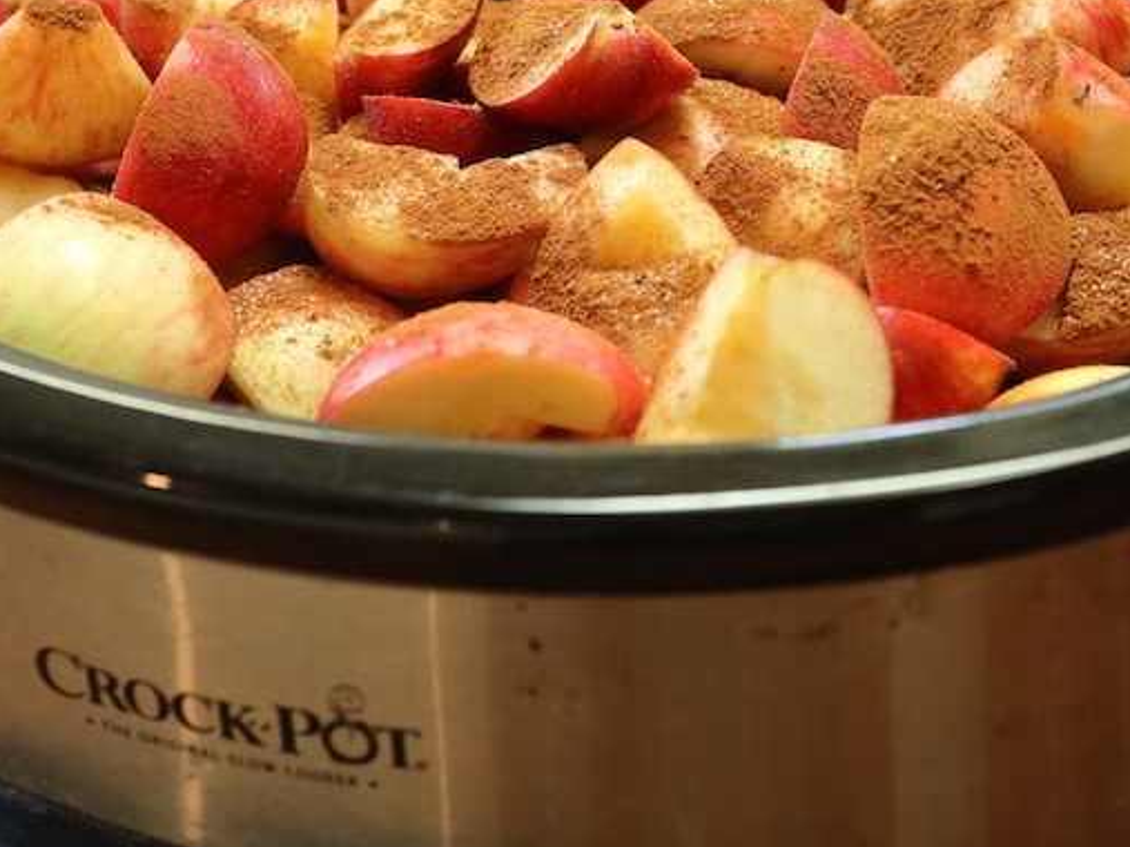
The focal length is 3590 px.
Q1. the depth at the apple slice at [489, 375]?
(A) 43.8 cm
(B) 65.6 cm
A1. (B) 65.6 cm

